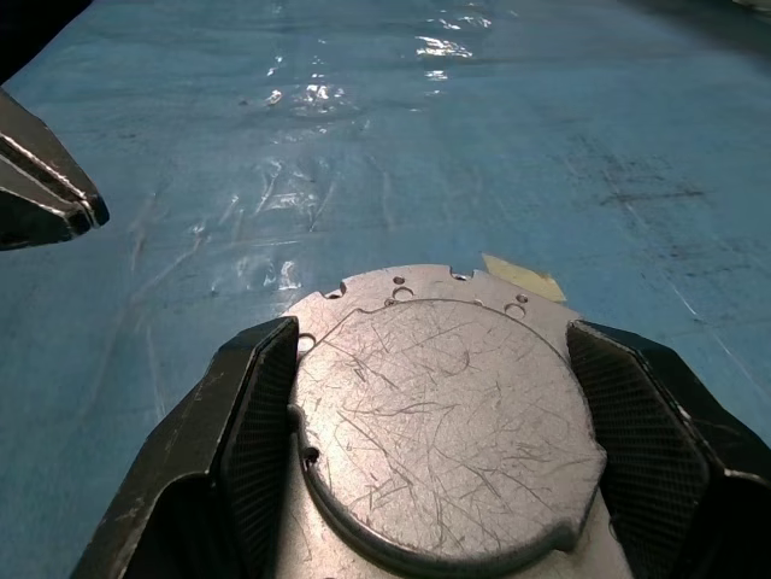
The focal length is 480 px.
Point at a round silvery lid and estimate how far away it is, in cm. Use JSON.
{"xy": [453, 458], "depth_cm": 8.0}
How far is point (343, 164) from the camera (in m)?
0.248
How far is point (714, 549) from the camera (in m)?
0.061
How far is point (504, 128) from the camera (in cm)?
28.7
